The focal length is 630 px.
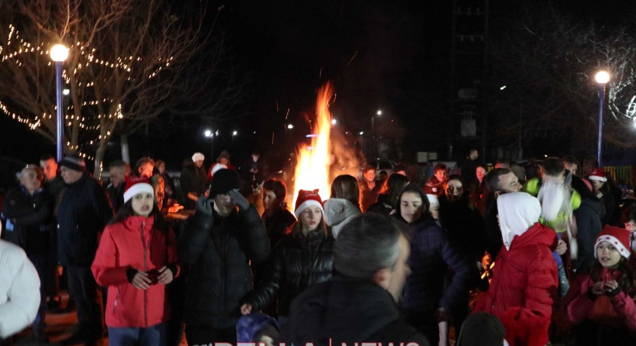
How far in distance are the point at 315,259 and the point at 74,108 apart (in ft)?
61.7

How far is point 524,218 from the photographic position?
4.88 meters

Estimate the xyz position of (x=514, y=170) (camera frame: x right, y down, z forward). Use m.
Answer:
(2.64, -0.03, 8.55)

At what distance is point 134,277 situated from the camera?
4.94m

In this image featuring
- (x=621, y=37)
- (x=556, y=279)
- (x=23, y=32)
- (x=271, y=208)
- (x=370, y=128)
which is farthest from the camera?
(x=370, y=128)

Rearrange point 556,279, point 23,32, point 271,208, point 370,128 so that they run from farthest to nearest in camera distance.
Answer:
point 370,128 > point 23,32 > point 271,208 > point 556,279

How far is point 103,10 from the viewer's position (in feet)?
62.7

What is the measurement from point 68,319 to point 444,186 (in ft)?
18.0

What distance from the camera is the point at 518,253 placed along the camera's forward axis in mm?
4816

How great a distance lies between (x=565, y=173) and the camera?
26.0 ft

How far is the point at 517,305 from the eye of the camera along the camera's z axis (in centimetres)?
474

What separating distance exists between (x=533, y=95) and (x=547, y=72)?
6.08 ft

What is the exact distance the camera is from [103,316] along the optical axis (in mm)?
7469

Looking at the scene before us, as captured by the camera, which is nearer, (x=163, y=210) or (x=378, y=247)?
(x=378, y=247)

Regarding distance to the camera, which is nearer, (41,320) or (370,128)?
(41,320)

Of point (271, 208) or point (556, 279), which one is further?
point (271, 208)

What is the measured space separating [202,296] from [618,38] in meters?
25.0

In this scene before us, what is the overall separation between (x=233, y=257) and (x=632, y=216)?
4700 millimetres

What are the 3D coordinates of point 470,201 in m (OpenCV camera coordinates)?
(1.96, 0.37, 8.16)

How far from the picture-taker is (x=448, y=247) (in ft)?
17.5

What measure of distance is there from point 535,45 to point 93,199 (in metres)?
25.0

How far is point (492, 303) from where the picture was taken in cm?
496

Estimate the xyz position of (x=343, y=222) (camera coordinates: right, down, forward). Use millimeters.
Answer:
(254, 499, 6383)
